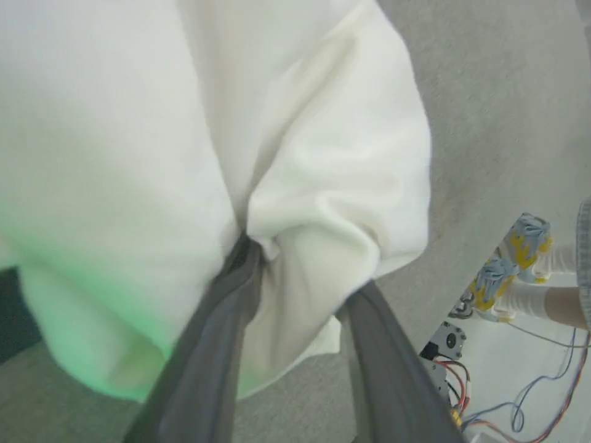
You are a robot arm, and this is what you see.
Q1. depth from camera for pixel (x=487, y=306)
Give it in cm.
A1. 81.8

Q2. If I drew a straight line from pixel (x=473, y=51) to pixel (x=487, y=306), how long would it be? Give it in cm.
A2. 79.9

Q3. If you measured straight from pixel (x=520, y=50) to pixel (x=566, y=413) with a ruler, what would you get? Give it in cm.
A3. 161.8

